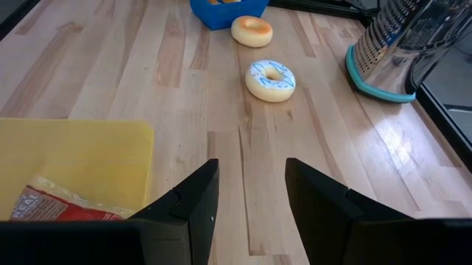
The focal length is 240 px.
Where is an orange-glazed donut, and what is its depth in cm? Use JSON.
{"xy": [251, 30], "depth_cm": 45.6}
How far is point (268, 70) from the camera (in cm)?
39.3
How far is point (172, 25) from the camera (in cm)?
47.1
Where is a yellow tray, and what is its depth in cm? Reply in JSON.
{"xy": [91, 154], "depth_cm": 26.0}
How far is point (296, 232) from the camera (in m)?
0.264
